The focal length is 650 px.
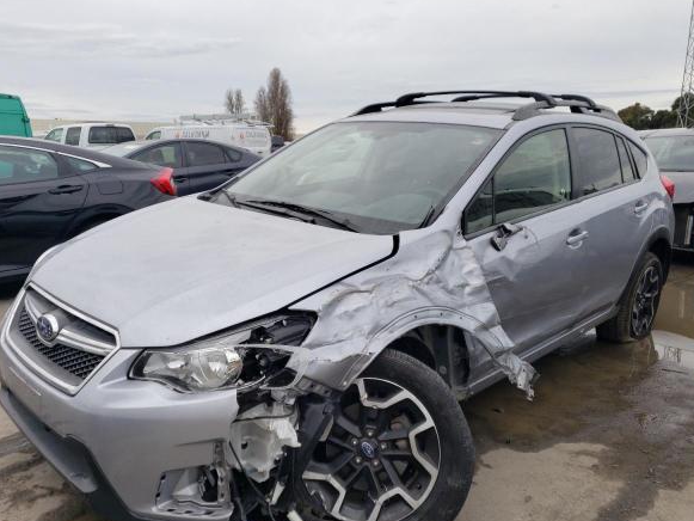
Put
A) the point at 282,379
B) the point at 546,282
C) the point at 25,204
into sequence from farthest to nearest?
1. the point at 25,204
2. the point at 546,282
3. the point at 282,379

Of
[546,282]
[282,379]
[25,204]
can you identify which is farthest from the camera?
[25,204]

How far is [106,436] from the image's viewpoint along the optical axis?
2.17 metres

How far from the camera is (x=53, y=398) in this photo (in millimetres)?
2321

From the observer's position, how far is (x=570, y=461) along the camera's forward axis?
334 cm

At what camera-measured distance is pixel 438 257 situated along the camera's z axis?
9.45 ft

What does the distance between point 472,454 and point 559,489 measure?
0.83 m

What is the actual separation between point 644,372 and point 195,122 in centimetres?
2466

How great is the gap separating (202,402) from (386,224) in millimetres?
1279

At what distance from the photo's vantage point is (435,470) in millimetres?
2527

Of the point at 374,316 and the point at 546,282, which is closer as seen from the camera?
the point at 374,316

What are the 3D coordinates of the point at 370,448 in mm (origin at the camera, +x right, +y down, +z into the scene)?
(93, 732, 2530)

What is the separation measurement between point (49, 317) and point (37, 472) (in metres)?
0.96

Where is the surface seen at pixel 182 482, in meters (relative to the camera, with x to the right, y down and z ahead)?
(-0.57, 0.77, 2.26)

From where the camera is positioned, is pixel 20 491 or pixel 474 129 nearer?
pixel 20 491

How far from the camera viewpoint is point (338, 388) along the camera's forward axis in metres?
2.38

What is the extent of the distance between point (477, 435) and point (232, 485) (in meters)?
1.69

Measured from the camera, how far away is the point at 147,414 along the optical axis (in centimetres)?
215

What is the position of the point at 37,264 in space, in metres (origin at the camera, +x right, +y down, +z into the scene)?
(-1.51, 0.02, 3.17)

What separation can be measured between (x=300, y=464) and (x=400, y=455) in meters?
0.43

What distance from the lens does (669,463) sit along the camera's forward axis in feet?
11.1

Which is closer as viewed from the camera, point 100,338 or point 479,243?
point 100,338

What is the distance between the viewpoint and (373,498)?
2.54 m
